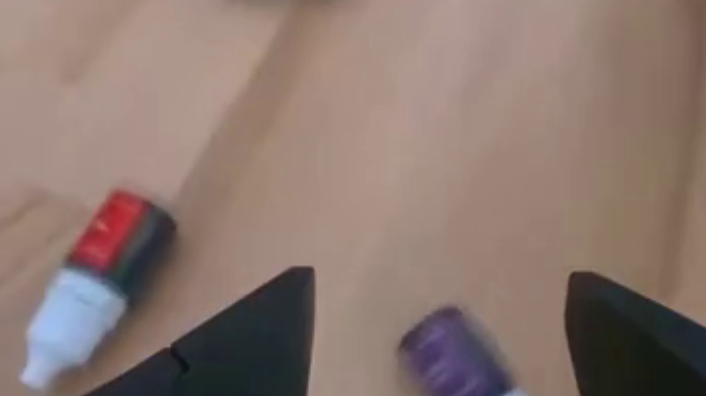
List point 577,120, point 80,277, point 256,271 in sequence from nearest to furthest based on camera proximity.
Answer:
point 80,277 → point 256,271 → point 577,120

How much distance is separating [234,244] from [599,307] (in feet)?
0.365

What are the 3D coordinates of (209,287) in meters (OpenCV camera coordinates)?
(-0.037, 0.023, 0.173)

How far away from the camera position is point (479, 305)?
0.174m

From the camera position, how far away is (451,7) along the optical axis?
0.744 feet

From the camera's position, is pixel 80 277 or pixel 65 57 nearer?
pixel 80 277

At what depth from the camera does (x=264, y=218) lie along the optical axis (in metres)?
0.184

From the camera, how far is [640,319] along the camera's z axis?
0.270ft

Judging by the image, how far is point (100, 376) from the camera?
0.162 m

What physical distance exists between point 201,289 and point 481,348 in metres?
0.073

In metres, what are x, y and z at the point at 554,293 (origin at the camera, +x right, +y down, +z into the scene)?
(0.055, 0.026, 0.176)

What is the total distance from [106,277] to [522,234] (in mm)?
109

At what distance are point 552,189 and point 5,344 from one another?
0.494 ft

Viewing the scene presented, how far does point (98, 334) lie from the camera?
156 millimetres

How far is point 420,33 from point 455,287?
9.1 centimetres

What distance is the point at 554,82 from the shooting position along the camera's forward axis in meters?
0.213

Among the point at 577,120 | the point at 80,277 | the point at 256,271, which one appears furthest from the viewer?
the point at 577,120

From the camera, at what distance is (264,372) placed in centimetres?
7.9

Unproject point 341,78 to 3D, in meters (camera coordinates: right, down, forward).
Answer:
(-0.003, -0.038, 0.209)

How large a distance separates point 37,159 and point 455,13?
14.0 cm

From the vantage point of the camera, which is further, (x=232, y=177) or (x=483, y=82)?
(x=483, y=82)

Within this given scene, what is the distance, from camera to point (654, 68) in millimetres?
218
